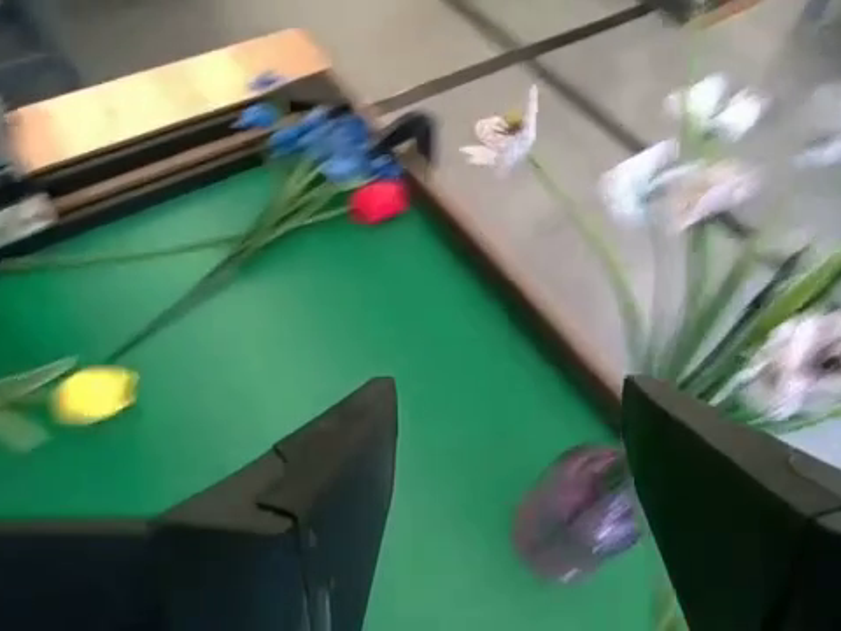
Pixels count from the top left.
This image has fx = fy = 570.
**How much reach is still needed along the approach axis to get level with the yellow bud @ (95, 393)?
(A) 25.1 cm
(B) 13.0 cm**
(A) 25.1 cm

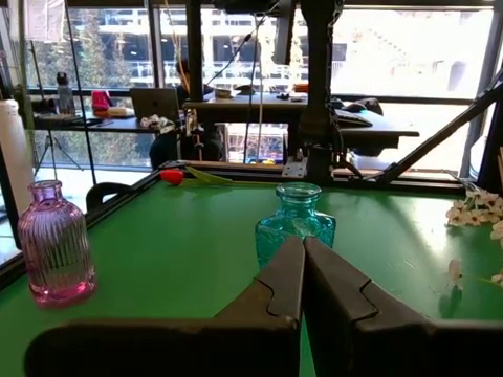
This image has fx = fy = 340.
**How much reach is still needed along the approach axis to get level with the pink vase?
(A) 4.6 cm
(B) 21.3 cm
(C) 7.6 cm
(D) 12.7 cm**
(B) 21.3 cm

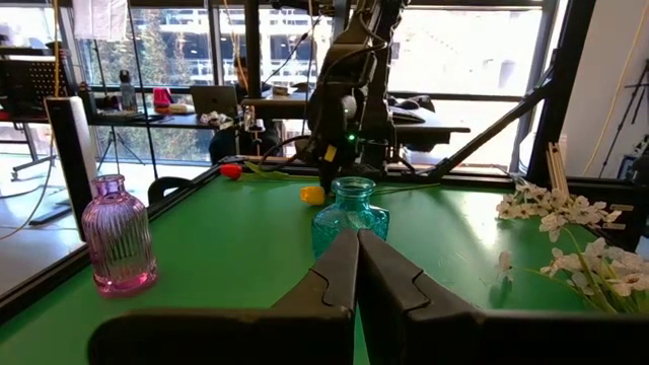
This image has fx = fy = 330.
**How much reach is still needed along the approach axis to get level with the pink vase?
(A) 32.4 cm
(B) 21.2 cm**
(B) 21.2 cm

